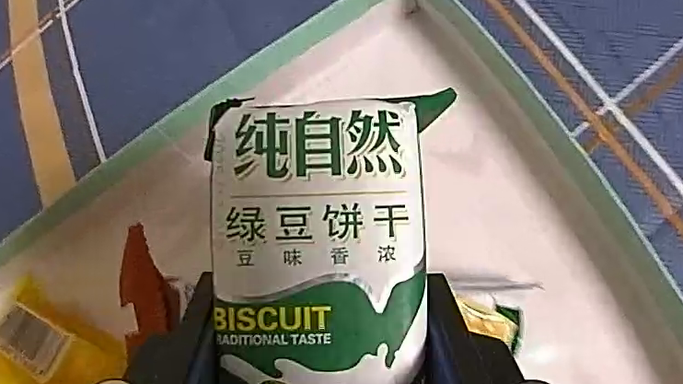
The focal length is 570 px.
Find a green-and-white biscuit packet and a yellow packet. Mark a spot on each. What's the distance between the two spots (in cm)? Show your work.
Green-and-white biscuit packet: at (318, 190), depth ~ 10.2 cm
Yellow packet: at (41, 356), depth ~ 19.5 cm
Difference in the image plane ~ 13.5 cm
Depth difference = 19.5 - 10.2 = 9.3 cm
Straight-line distance = sqrt(difference in the image plane**2 + depth difference**2) = sqrt(13.5**2 + 9.3**2) = 16.4 cm
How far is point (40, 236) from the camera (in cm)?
24.0
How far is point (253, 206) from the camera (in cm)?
10.1
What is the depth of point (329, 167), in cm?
10.3
